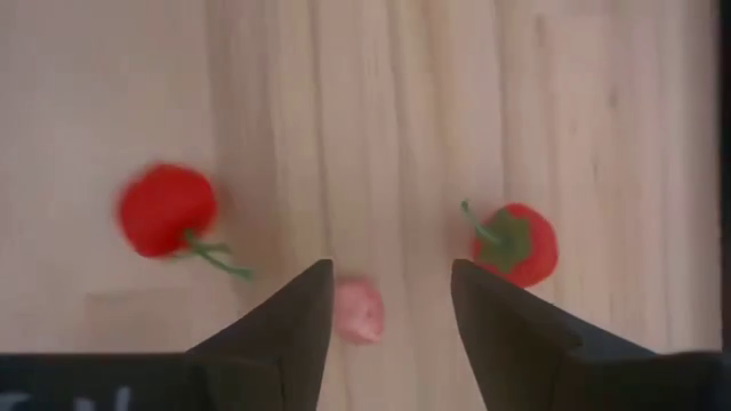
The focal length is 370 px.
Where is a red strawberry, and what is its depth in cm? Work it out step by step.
Location: (514, 243)
Opposite edges: (472, 243), (557, 247)
Apparent size = sqrt((557 - 472)^2 + (247 - 243)^2) = 85 px
True size: about 3.8 cm
Distance = focal length * true size / apparent size = 370 * 3.8 / 85 = 16.5 cm
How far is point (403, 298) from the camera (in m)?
0.19
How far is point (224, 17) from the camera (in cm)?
17.5
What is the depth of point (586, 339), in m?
0.06
